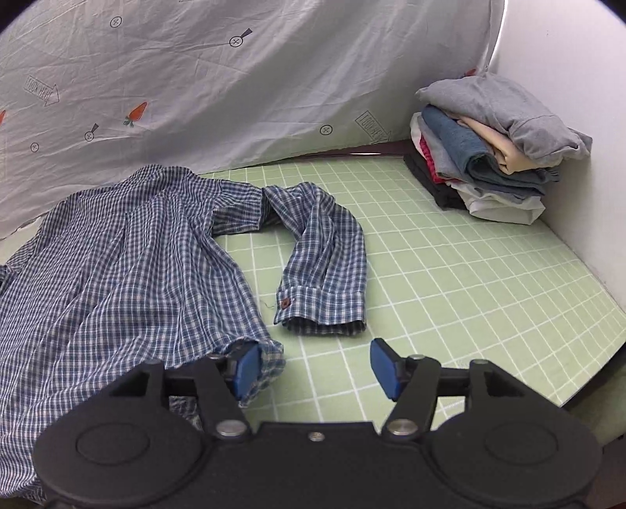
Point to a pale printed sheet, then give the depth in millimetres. column 218, row 87, 502 millimeters
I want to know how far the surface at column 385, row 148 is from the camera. 701 millimeters.
